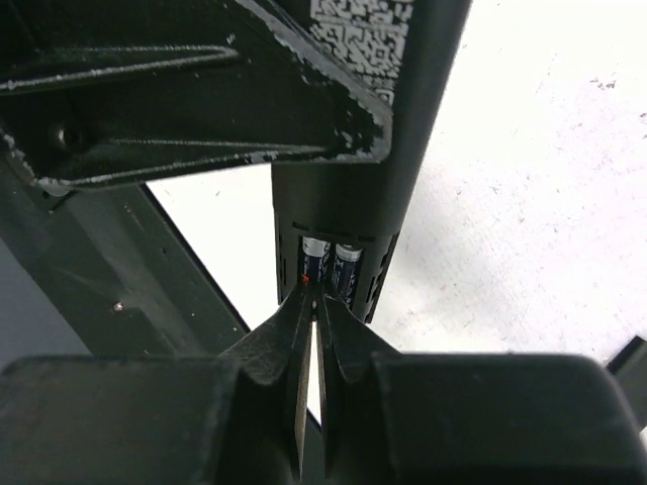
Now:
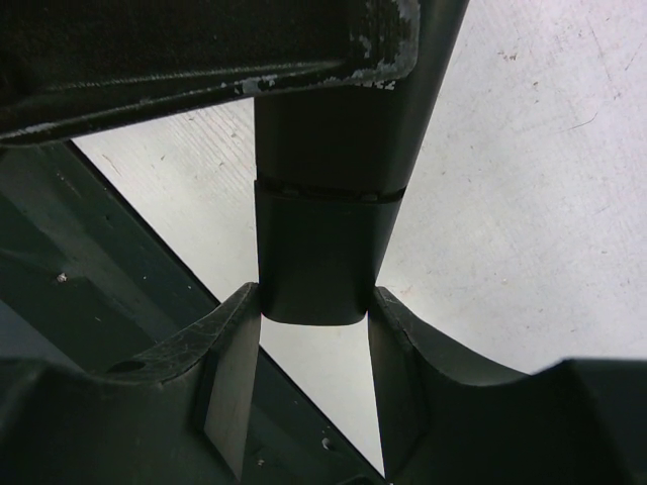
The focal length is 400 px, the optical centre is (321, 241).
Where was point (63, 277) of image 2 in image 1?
[119, 306]
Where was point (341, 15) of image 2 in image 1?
moved
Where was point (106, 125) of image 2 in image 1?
moved
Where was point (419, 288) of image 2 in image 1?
hidden
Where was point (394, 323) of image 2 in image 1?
on the gripper
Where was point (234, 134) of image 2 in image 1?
hidden
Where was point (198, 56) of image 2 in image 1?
moved
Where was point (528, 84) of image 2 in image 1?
[628, 115]
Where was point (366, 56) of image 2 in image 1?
moved
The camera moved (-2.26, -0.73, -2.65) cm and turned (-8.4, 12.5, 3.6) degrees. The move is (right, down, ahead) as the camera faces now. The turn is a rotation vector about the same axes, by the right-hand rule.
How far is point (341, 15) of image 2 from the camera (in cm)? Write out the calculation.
Match in image 1: it moved, so can't triangulate
Depth by eye: about 6.4 cm
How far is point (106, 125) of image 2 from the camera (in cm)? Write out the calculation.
Match in image 1: it moved, so can't triangulate
Depth by eye: about 6.8 cm
